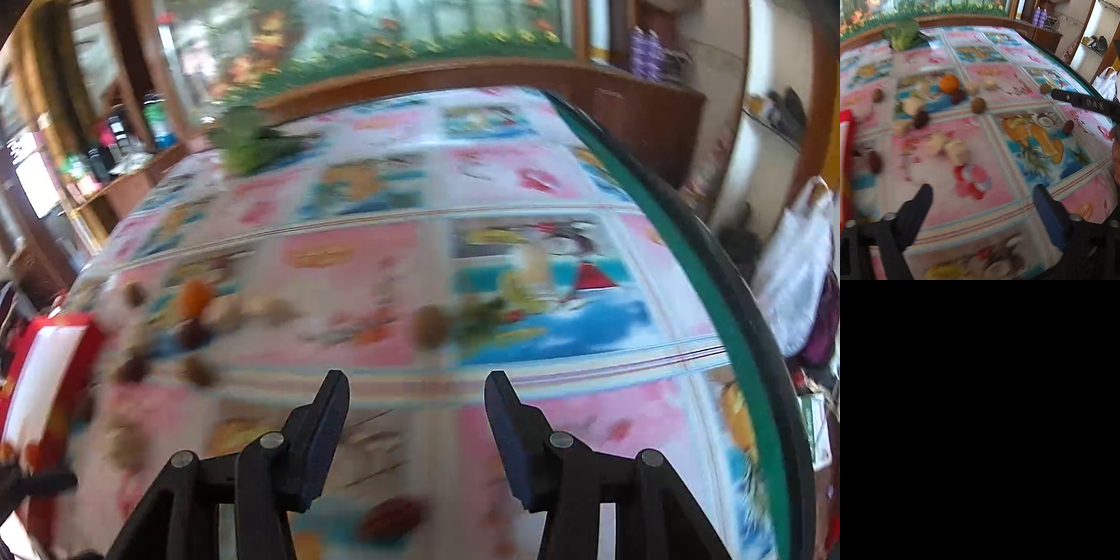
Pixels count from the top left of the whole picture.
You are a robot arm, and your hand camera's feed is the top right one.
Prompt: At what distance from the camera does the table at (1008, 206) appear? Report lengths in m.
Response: 0.145 m

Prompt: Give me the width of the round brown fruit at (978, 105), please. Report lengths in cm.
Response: 2.2 cm

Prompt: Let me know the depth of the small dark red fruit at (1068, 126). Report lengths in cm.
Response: 21.3 cm

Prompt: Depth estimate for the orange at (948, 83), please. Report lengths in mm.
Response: 215 mm

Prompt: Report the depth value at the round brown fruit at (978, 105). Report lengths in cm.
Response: 20.2 cm

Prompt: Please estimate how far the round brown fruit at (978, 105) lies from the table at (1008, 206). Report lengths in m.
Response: 0.134 m

